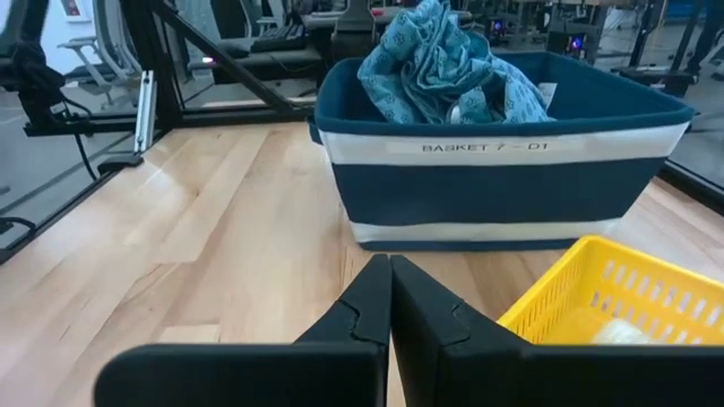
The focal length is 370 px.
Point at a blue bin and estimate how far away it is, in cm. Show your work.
Position in the image: (450, 187)
Endpoints: (329, 158), (674, 145)
Apparent span = sqrt((674 - 329)^2 + (158 - 145)^2) = 345 px
Physical span ≈ 25.4 cm
Depth = focal length * physical span / apparent span = 370 * 25.4 / 345 = 27.2 cm
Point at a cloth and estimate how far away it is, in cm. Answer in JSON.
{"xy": [433, 77], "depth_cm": 29.7}
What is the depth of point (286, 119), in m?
0.696
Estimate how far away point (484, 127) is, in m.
0.254
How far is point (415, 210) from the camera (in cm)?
31.2
